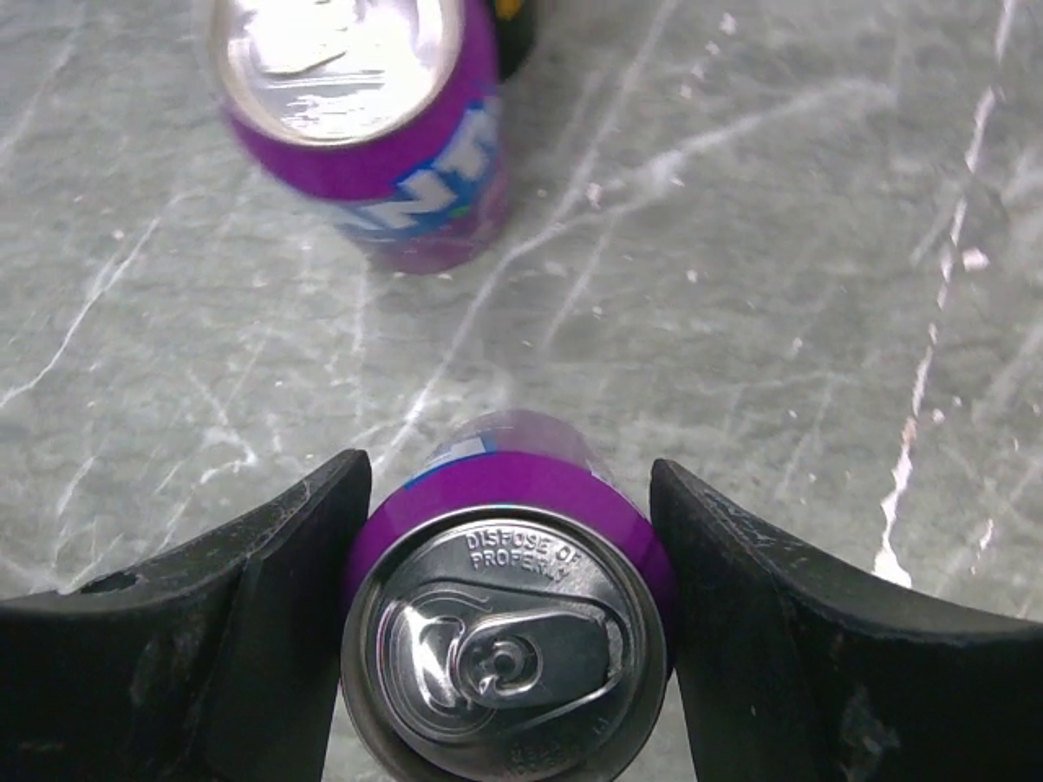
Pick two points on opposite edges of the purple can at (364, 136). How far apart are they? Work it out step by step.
True size ≈ 6.2 cm
Edges: (237, 136), (497, 136)
Size in the image = 497 − 237 = 260 px
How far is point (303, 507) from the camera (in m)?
0.108
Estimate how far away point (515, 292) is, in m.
0.244
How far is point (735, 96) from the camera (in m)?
0.241
